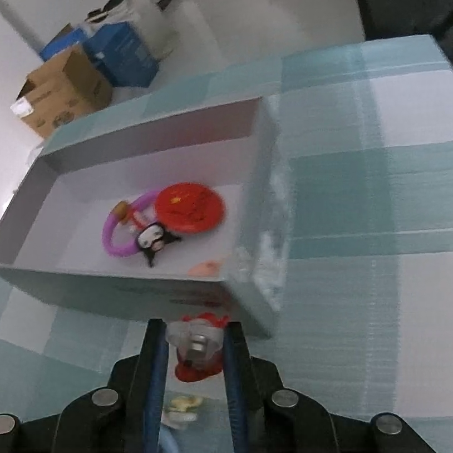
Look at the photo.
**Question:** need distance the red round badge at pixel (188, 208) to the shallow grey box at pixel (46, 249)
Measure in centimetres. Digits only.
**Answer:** 12.2

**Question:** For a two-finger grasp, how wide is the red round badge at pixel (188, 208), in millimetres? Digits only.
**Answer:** 41

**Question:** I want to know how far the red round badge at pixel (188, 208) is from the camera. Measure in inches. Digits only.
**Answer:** 7.8

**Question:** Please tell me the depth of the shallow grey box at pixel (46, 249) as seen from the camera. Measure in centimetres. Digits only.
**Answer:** 24.5

